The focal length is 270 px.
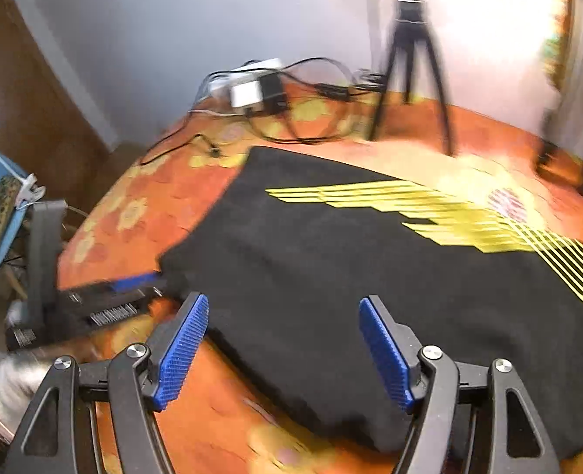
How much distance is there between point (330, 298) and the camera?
216 millimetres

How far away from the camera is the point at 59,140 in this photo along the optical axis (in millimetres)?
942

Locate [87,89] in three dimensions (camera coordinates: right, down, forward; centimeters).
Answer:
(-112.4, -81.3, 99.7)

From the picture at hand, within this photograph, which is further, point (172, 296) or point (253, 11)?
point (253, 11)

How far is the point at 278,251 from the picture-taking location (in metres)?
0.253

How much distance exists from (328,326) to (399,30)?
0.950ft

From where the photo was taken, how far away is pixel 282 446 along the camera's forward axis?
15.9cm

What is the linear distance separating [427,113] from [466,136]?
0.070 m

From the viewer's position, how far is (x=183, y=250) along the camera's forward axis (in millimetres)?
288

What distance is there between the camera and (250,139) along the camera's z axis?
38.4 centimetres

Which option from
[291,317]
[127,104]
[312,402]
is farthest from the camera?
[127,104]

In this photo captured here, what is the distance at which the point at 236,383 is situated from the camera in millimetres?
197

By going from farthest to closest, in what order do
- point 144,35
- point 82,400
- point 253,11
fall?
point 144,35, point 253,11, point 82,400

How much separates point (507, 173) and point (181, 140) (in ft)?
1.742

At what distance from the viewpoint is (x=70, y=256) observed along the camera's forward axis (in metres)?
0.373

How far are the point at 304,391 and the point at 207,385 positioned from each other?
0.088 metres

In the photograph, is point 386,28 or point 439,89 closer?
point 439,89

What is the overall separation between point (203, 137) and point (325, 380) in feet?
1.379

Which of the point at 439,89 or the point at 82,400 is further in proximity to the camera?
the point at 439,89

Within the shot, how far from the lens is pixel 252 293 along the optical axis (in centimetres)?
23.6

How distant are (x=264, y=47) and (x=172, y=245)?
0.405 metres

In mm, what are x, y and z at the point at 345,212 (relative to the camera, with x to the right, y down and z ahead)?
(53, -24, 258)

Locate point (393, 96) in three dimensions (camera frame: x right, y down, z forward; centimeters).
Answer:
(16.3, -22.0, 36.3)
